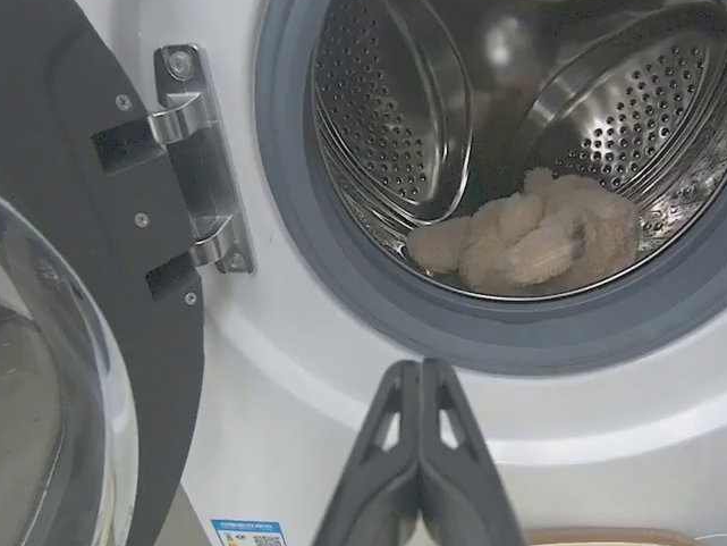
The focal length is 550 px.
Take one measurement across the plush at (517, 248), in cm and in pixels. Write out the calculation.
Physical size ≈ 18.1 cm
Edges: (460, 278), (621, 197)
Size in the image = √((621 - 460)² + (278 - 197)²) = 180 px
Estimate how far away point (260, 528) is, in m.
0.535
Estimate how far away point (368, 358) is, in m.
0.424
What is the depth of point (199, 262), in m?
0.338
